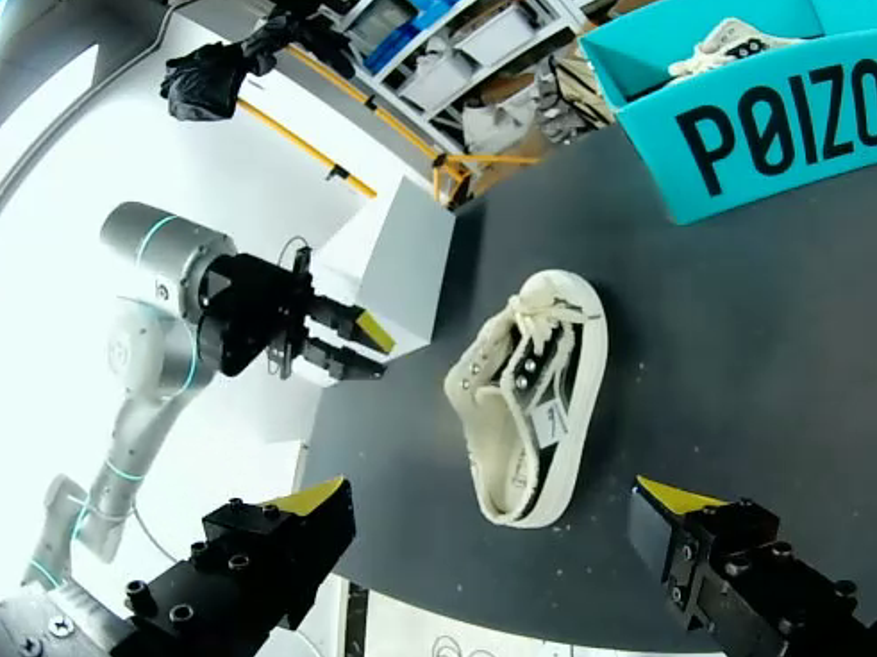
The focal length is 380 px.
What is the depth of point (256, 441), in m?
1.37
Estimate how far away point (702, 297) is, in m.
0.31
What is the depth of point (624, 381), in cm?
33.3
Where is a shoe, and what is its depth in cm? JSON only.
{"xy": [533, 397], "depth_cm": 32.4}
